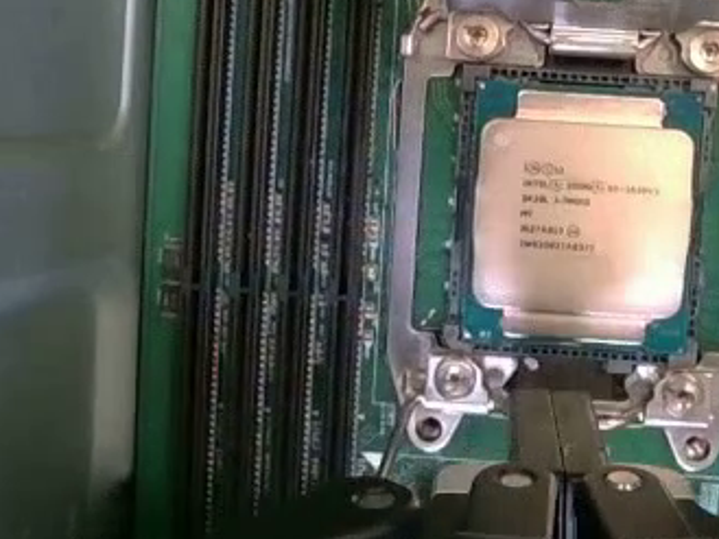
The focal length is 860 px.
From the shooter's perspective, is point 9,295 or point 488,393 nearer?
point 9,295

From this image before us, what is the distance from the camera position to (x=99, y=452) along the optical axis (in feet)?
0.640

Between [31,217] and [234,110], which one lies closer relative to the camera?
[31,217]

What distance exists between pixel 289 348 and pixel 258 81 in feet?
0.185

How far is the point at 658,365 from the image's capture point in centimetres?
17.1

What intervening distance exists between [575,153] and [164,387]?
10.1 cm

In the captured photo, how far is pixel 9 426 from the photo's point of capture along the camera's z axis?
16.0cm

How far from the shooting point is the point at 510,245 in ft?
0.559

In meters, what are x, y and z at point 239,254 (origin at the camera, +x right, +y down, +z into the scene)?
(-0.025, -0.004, 0.187)

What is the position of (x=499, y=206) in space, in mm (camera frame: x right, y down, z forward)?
(28, -13, 169)

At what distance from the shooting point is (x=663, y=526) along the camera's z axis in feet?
0.317

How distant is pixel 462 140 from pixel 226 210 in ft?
0.171

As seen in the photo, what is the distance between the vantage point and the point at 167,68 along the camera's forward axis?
18.3 centimetres

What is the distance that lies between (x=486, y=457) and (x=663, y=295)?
0.051 m

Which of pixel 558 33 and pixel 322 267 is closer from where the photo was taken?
pixel 558 33

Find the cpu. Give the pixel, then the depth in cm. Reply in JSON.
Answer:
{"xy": [584, 214], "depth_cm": 16.7}

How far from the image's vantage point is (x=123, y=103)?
0.181 metres

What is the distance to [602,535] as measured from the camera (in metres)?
0.100
